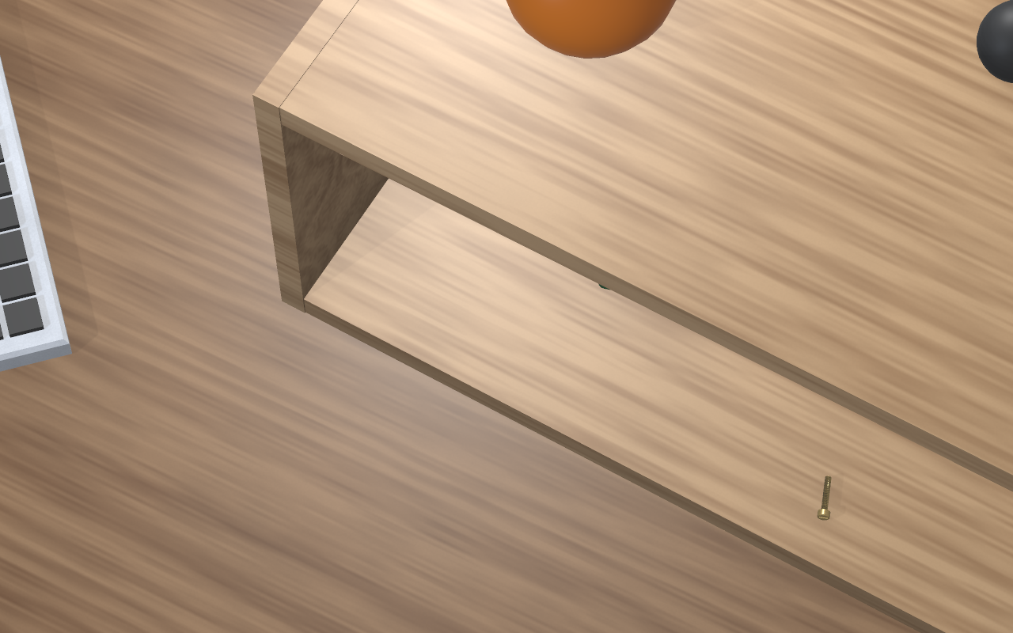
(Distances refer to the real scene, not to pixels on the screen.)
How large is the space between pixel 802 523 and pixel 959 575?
2.87 inches

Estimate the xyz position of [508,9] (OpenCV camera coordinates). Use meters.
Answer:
(0.001, -0.130, 1.113)

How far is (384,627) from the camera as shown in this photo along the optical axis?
116.8 cm

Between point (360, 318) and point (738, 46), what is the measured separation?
0.24 metres

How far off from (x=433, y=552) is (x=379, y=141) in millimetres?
207

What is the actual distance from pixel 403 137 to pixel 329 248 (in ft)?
0.53

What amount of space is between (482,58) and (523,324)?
0.555 ft

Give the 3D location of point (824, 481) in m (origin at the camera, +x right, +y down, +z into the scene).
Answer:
(0.143, 0.074, 1.189)

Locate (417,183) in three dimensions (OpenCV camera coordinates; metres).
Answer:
(-0.036, -0.055, 1.077)

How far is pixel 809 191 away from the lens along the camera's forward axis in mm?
1070

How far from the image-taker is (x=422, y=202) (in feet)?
4.13

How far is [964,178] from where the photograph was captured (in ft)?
3.52

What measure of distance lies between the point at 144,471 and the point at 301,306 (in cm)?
10.8

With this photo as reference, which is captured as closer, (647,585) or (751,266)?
(751,266)

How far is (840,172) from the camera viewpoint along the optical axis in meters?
1.07

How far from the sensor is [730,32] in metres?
1.11

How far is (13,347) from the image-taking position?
1.22 meters

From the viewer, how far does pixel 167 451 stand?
1.21 m

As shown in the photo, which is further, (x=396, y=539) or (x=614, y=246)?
(x=396, y=539)

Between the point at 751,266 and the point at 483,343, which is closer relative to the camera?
the point at 751,266

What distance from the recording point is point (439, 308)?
1.23 metres
